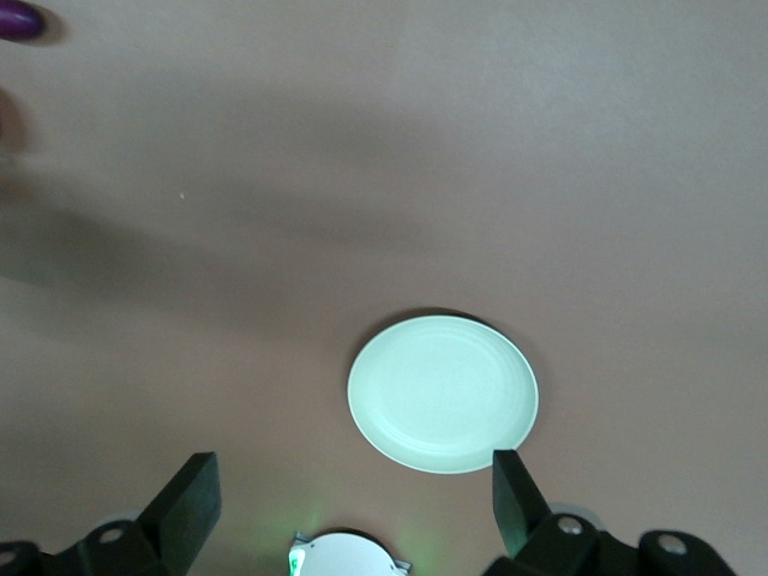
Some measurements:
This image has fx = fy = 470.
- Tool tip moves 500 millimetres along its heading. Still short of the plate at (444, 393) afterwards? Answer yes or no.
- No.
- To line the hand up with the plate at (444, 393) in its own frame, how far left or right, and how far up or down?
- Move 85 millimetres to the right and 112 millimetres down.
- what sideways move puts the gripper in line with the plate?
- It comes to 85 millimetres to the right.
